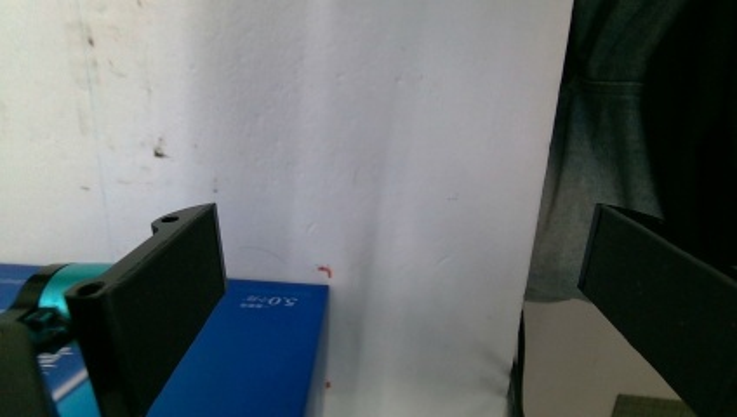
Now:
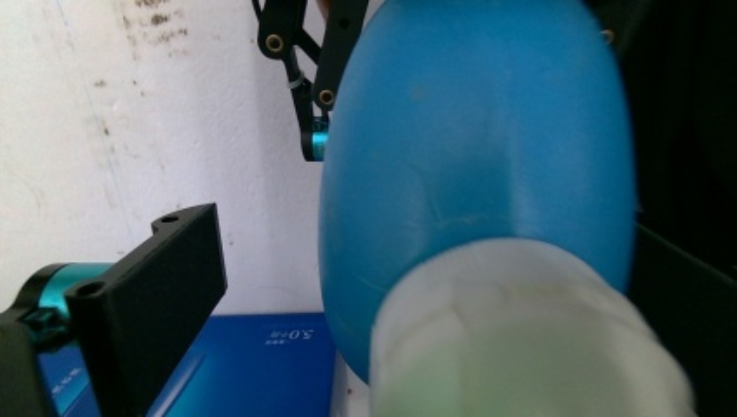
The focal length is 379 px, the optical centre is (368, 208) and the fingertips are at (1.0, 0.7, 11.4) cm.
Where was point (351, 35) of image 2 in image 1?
out of view
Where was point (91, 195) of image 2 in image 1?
[61, 114]
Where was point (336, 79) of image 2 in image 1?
out of view
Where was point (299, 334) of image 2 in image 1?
[281, 301]
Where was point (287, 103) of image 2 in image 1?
[301, 35]
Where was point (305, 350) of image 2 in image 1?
[288, 323]
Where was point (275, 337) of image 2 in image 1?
[252, 301]
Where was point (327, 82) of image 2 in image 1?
out of view
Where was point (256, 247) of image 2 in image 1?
[243, 198]
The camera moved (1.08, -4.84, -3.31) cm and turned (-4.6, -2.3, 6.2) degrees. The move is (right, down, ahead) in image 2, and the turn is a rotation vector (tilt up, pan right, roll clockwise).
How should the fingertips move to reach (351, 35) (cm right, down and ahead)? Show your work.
Match in image 1: out of view, so can't triangulate
Depth by eye ≈ 12.4 cm
Right of the camera = (x - centre x) * depth / focal length = (351 - 368) * 12.4 / 379 = -0.6 cm
Down from the camera = (y - centre y) * depth / focal length = (35 - 208) * 12.4 / 379 = -5.7 cm
Offset = (right, down, depth) - fingertips = (-0.6, -5.7, 12.4) - (1.0, 0.7, 11.4) = (-1.6, -6.4, 1.0) cm
Would the fingertips close on that exact spot? no
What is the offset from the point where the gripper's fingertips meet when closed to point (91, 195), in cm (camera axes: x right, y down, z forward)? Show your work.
Match in image 1: (61, 114)
Lens distortion: small
With the camera's turn undone = (61, 114) rotated by (4.6, 2.3, -6.2) degrees = (70, 117)
Parallax in y = 117 - 195 = -78 px
Pixels from centre = 117 - 208 = -91 px
Depth = (focal length * move down - pixels from centre * move ahead) / parallax = (379 * (-4.84) - (-91) * (-3.31)) / (-78) = (-1834.36 - 301.21) / (-78) = -2135.57 / (-78) = 27.4 cm
Right of the camera ≈ -20.4 cm
Down from the camera ≈ -1.0 cm
Offset = (right, down, depth) - fingertips = (-20.4, -1.0, 27.4) - (1.0, 0.7, 11.4) = (-21.4, -1.7, 16.0) cm
Would the fingertips close on that exact spot? no
